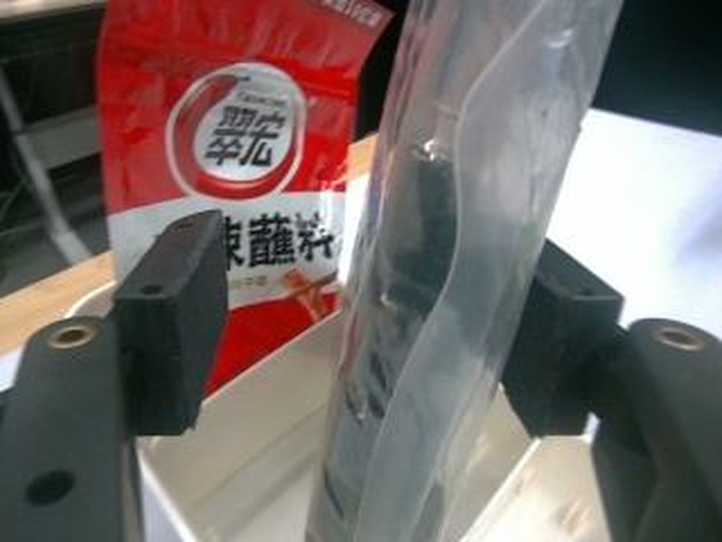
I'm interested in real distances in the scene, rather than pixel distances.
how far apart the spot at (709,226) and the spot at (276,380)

15.6 inches.

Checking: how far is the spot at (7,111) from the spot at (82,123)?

8.5 inches.

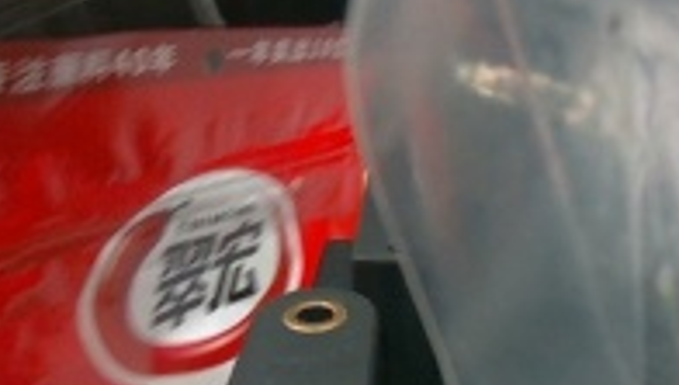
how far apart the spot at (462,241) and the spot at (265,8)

104.2 inches.

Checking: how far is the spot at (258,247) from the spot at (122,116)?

2.9 inches.

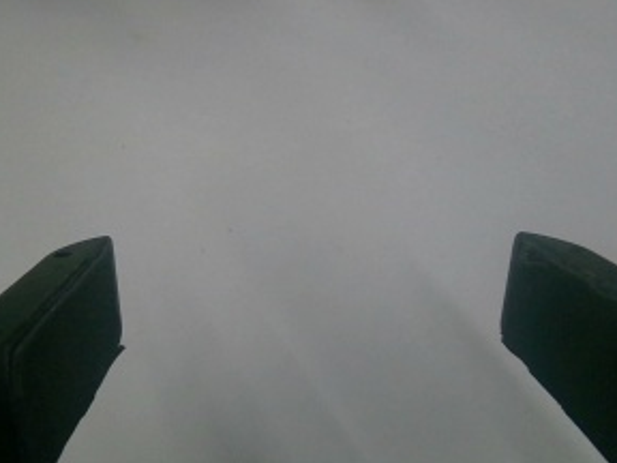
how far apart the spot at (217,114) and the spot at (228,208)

2.1 inches.

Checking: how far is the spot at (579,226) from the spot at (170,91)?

7.4 inches.

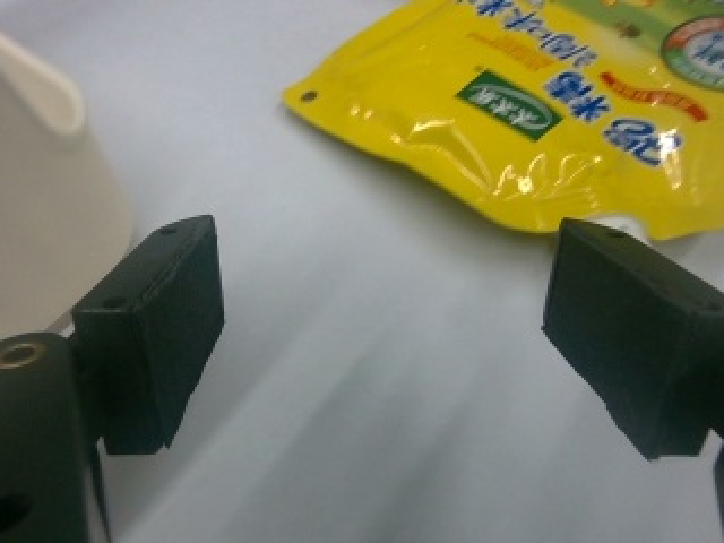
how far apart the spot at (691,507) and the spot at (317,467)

3.6 inches.

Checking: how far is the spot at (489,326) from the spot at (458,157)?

2.2 inches.

